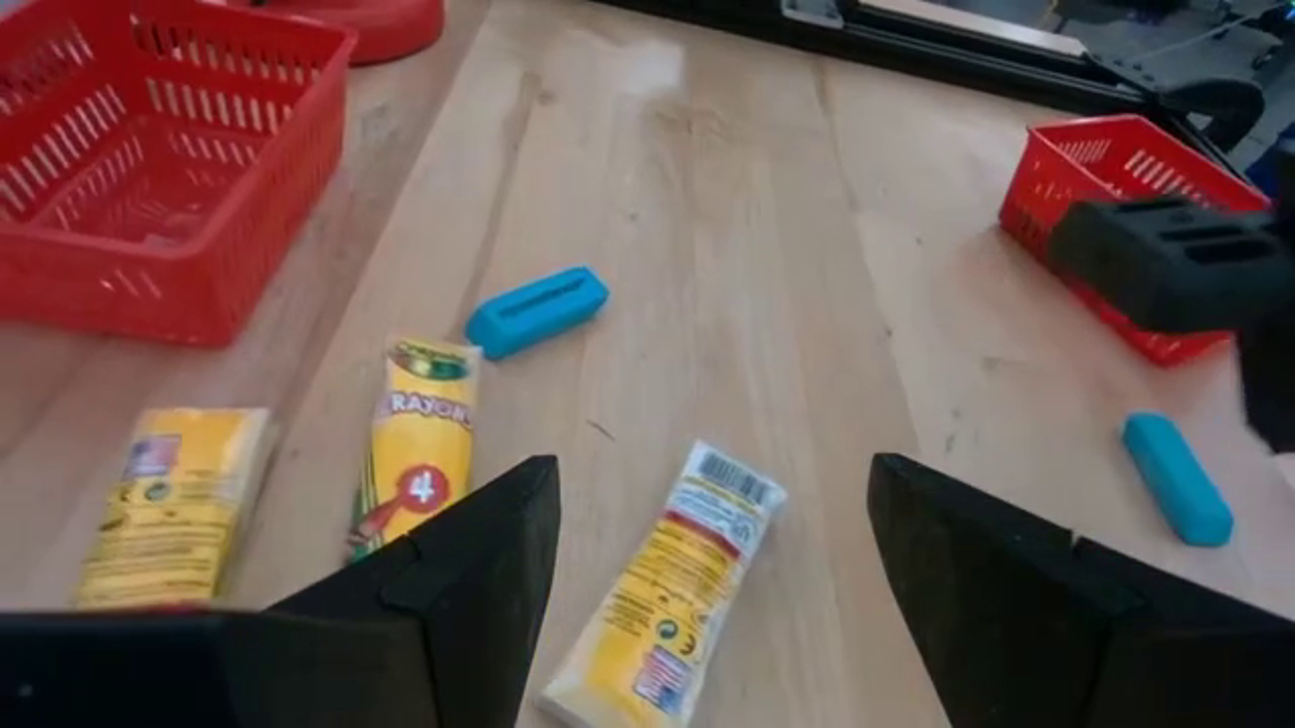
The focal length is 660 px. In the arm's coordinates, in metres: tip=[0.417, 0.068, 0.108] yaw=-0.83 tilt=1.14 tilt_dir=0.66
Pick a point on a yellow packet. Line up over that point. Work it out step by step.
Yellow packet: pixel (678, 577)
Going straight down, the gripper lands at: (634, 673)
Gap right in the image ≈ 0.012 m
Gap up in the image ≈ 0.027 m
Image right, in the arm's axes = (cos(yaw), sin(yaw)) = (cos(-0.83), sin(-0.83)) = (0.675, -0.738)
Image up, in the arm's axes = (-sin(yaw), cos(yaw)) = (0.738, 0.675)
Move = gap right × image right + gap up × image up = 0.012 × (0.675, -0.738) + 0.027 × (0.738, 0.675) = (0.028, 0.009) m
New position = tip + move = (0.417, 0.068) + (0.028, 0.009) = (0.445, 0.077) m
Length of the move = √(0.028² + 0.009²) = 0.029 m
Lined up already (within 0.02 m)? 0.029 ≥ 0.02, so no
